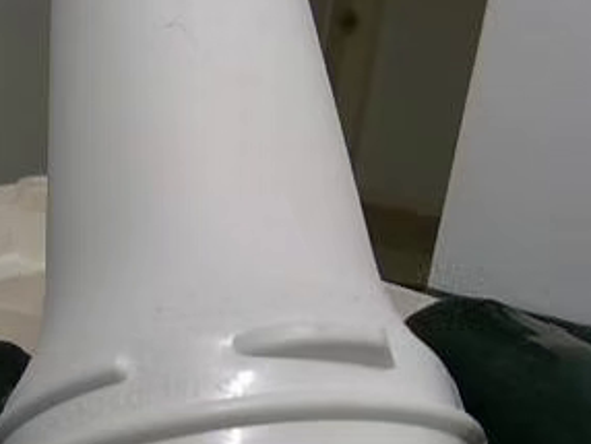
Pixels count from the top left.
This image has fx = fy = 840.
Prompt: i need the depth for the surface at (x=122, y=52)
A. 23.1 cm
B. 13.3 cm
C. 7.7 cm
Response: C

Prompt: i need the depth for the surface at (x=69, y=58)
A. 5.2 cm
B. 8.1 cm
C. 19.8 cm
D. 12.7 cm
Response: B

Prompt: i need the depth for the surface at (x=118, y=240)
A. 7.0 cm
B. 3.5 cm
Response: A

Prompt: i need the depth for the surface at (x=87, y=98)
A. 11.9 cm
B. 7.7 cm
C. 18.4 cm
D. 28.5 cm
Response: B

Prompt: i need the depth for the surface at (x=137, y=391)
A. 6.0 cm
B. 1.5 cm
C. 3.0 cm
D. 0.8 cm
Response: A

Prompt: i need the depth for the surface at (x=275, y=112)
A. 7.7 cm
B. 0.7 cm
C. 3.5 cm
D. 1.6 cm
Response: A

